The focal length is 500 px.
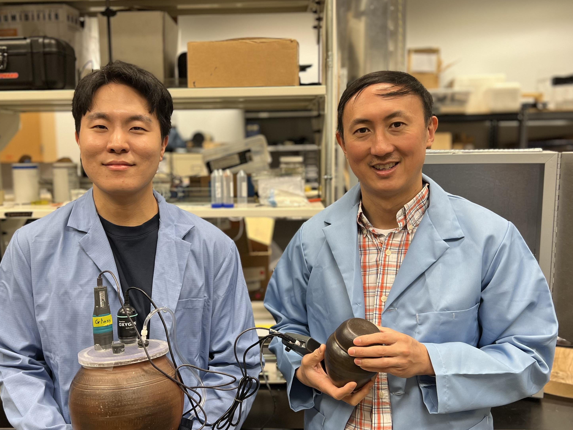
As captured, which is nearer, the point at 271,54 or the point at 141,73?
the point at 141,73

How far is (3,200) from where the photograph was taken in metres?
1.96

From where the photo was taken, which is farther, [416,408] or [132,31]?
[132,31]

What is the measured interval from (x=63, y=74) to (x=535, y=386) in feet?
5.73

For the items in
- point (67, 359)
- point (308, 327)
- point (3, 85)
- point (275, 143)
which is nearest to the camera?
point (67, 359)

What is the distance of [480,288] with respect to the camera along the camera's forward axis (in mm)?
1171

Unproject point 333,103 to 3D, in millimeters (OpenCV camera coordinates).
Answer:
(166, -401, 1834)

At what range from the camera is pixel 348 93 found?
1167 mm

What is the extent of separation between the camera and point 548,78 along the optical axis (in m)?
5.27

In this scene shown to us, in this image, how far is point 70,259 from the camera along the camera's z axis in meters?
1.13

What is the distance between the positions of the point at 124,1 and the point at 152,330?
4.81 ft

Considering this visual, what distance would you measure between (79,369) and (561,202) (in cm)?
148

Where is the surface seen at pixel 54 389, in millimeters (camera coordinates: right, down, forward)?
(-553, 415, 1132)

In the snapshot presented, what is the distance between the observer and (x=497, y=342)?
45.3 inches

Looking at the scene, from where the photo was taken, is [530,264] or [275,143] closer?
[530,264]

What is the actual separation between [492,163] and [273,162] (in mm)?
3021

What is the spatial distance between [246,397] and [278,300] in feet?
0.90

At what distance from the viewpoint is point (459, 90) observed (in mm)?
4505

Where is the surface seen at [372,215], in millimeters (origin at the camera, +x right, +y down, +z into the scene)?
(210, 4, 1248)

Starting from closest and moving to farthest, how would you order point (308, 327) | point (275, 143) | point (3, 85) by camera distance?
point (308, 327) < point (3, 85) < point (275, 143)

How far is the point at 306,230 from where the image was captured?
51.1 inches

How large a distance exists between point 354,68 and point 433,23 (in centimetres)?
350

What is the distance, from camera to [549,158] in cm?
162
